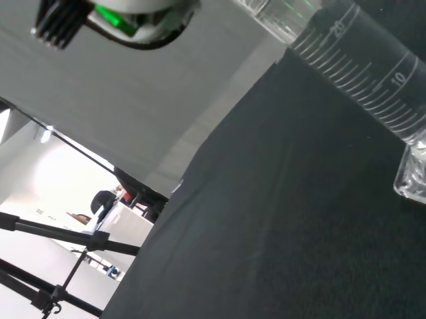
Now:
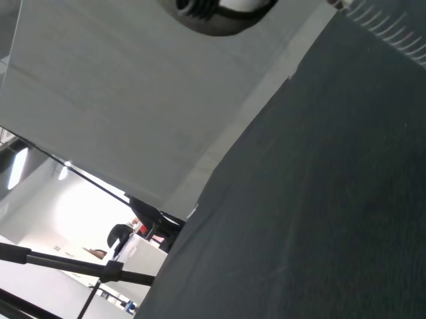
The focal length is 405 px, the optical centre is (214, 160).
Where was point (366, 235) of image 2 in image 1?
[326, 233]
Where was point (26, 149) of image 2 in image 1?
[8, 110]
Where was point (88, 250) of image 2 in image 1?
[71, 215]
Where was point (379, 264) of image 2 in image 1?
[333, 260]
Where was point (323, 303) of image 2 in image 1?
[287, 287]
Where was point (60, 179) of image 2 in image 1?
[42, 141]
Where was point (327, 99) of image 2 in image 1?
[308, 95]
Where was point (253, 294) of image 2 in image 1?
[230, 274]
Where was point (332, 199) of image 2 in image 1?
[303, 196]
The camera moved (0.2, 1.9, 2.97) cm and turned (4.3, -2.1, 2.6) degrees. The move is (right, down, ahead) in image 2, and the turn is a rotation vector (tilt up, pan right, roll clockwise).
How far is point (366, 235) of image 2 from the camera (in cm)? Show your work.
Same point in image 1: (326, 233)
Lens distortion: small
Without the rotation = (326, 233) rotated by (-4.3, 2.1, -2.6) degrees = (348, 260)
Shift in y = 260 - 235 = 25 px
Pixels from centre = 260 - 160 = 100 px
Depth = (focal length * move down - pixels from centre * move ahead) / shift = (405 * 1.9 - 100 * 2.97) / 25 = (769.5 - 297) / 25 = 472.5 / 25 = 18.9 cm
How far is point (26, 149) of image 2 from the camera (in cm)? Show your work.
Same point in image 1: (8, 110)
Lens distortion: small
Without the rotation = (8, 110) rotated by (-4.3, 2.1, -2.6) degrees = (26, 150)
Shift in y = 150 - 149 = 1 px, too small to triangulate
Estimated depth ≈ 688.0 cm
